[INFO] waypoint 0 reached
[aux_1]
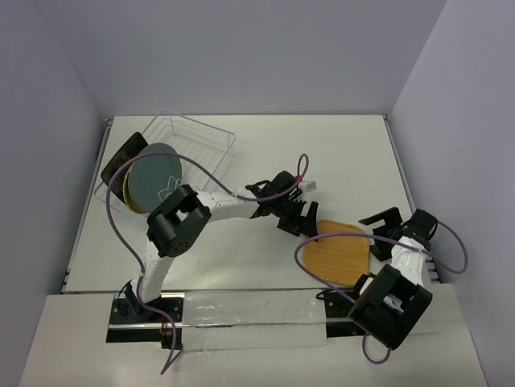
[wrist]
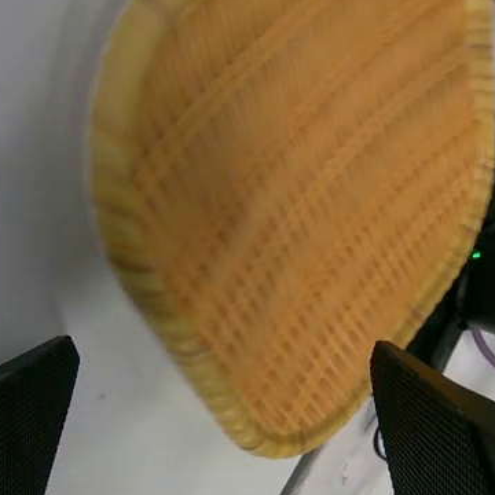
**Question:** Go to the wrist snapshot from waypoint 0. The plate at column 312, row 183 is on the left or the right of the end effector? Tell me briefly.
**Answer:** Right, as far as I can tell.

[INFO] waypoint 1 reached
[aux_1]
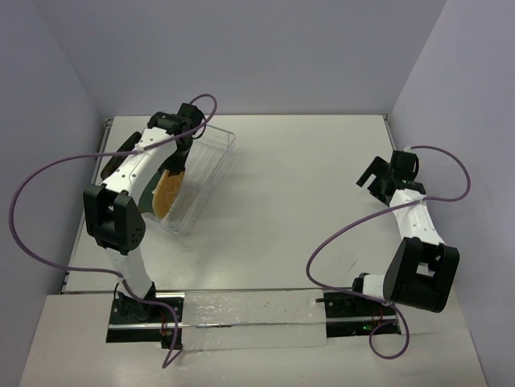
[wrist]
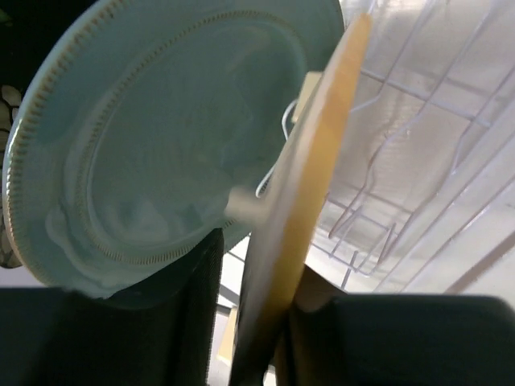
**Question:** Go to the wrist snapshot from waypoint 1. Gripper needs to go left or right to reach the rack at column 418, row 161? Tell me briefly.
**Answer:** Confirmed: right.

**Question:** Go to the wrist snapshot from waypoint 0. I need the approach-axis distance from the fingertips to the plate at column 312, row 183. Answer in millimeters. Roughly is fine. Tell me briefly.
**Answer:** The plate at column 312, row 183: 72 millimeters.

